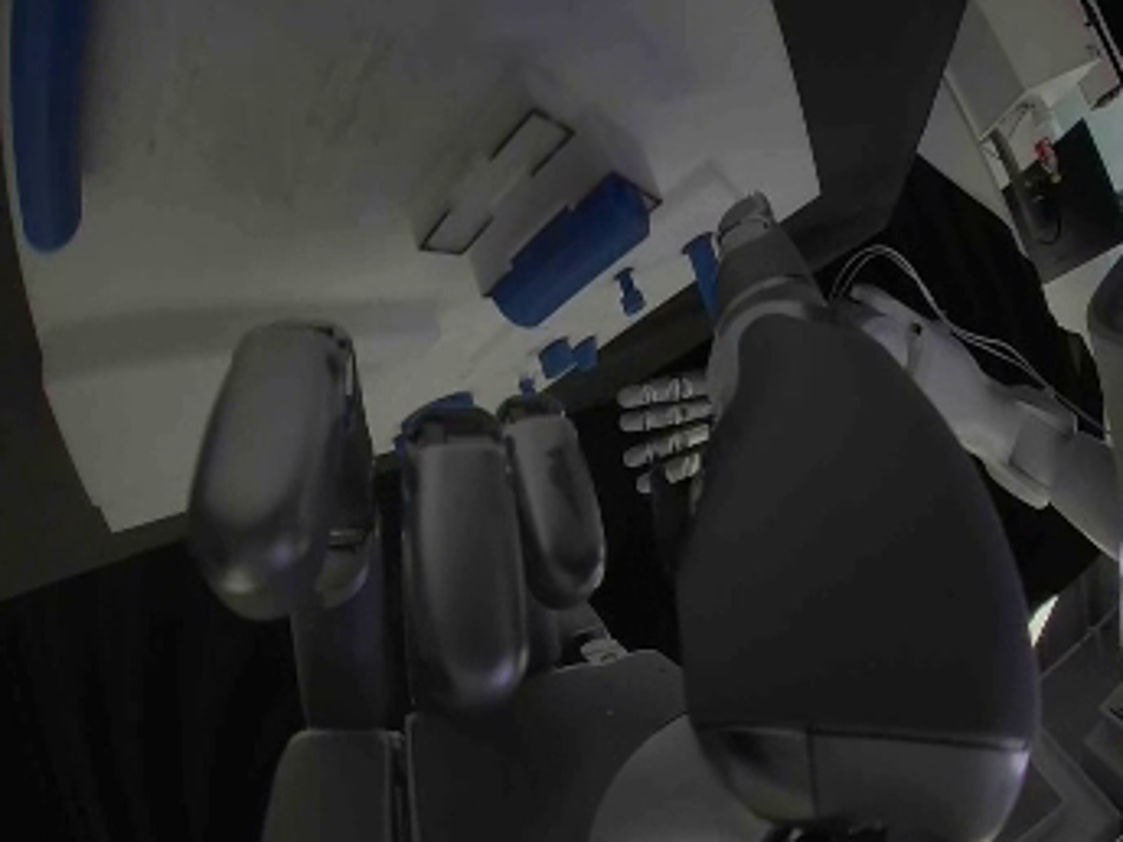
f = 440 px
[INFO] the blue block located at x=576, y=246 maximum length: 2.5 in.
